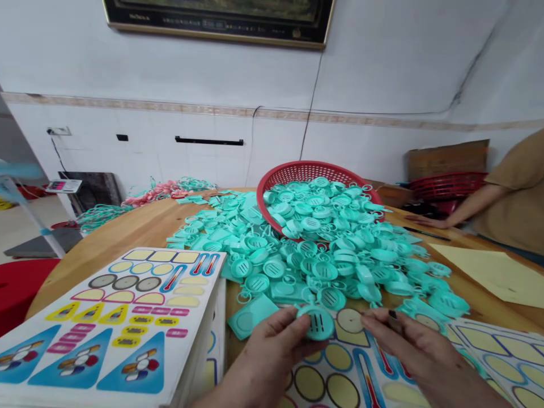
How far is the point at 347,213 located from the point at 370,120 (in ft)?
5.062

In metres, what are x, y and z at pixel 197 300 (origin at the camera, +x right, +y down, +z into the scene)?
(-0.117, 0.200, 0.261)

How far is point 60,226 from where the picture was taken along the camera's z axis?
5.023ft

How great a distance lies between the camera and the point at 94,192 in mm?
1521

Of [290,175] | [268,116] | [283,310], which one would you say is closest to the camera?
[283,310]

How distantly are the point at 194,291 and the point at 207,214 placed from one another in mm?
427

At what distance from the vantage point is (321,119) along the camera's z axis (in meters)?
1.505

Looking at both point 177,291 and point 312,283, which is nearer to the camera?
point 177,291

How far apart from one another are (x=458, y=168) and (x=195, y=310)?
207.7 cm

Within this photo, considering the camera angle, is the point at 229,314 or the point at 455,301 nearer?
the point at 229,314

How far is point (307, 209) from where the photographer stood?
19.09 inches

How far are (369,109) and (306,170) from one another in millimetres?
1326

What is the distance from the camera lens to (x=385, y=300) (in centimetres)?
37.6

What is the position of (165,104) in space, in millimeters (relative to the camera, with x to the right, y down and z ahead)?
(-788, -982, 1290)

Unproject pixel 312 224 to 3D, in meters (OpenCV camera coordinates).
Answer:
(0.099, 0.069, 0.447)

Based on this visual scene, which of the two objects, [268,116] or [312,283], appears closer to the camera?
[312,283]

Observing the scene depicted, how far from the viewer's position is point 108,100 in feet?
3.975

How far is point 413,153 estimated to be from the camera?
66.62 inches

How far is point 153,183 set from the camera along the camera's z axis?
4.550 feet

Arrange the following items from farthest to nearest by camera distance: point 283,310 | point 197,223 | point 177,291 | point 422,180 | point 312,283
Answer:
point 422,180
point 197,223
point 312,283
point 177,291
point 283,310

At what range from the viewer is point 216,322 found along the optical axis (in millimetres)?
251

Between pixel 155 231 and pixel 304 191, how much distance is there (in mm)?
502

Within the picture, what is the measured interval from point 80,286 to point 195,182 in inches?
46.42
